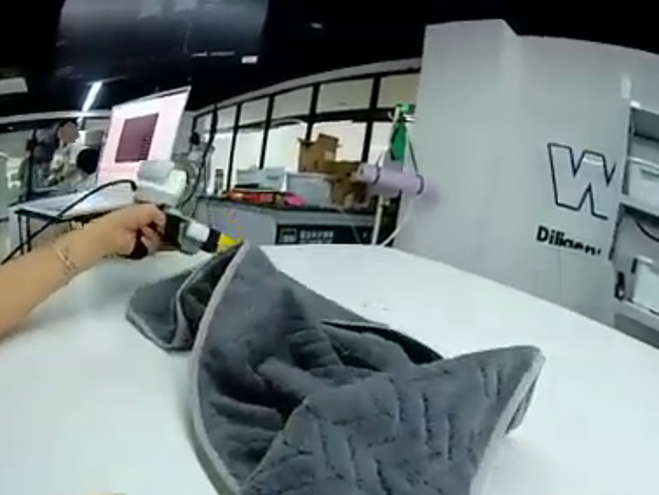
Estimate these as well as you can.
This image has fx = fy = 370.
Prompt: Estimate the camera's range to the grey towel near column 344, row 431. Report lengths in millimeters.
Response: 164mm

Prompt: How far from the camera would you say the point at column 544, row 114 is? Report lengths in millimeters.
Response: 2234mm

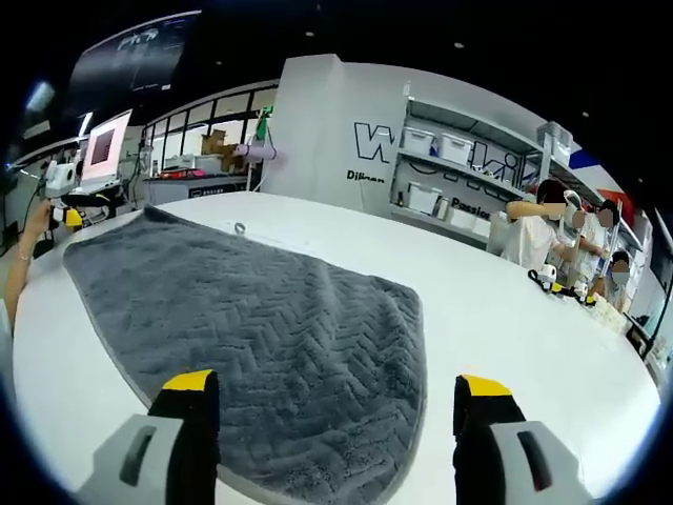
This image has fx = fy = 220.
Prompt: Estimate the camera's range to the point at column 359, row 321. Report lengths in millimeters.
Response: 239mm

Prompt: How far from the camera would you say the point at column 251, row 168 is? Report lengths in millimeters.
Response: 2272mm

